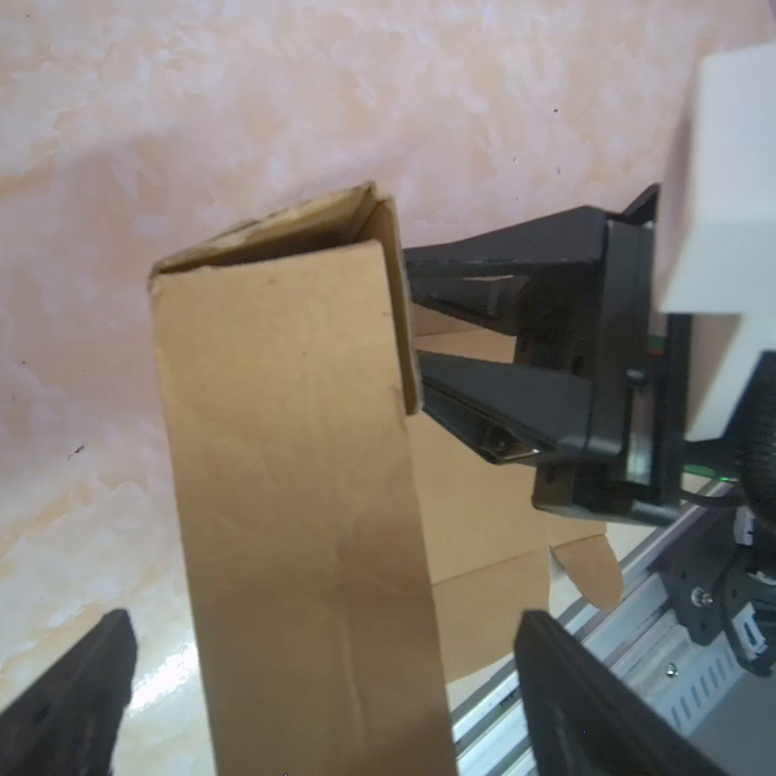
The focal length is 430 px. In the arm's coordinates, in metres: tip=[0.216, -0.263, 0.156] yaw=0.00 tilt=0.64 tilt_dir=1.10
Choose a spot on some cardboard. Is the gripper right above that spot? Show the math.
Cardboard: at (277, 305)
Spot straight below the gripper: (326, 632)
Gap right in the image ≈ -0.013 m
Gap up in the image ≈ 0.065 m
Image right, in the arm's axes = (cos(yaw), sin(yaw)) = (cos(0.00), sin(0.00)) = (1.000, 0.000)
Image up, in the arm's axes = (-sin(yaw), cos(yaw)) = (0.000, 1.000)
Move = gap right × image right + gap up × image up = -0.013 × (1.000, 0.000) + 0.065 × (0.000, 1.000) = (-0.013, 0.065) m
Goal = tip + move = (0.216, -0.263) + (-0.013, 0.065) = (0.203, -0.198) m
Length of the move = √((-0.013)² + 0.065²) = 0.066 m
Lined up (within 0.02 m)? 0.066 ≥ 0.02, so no
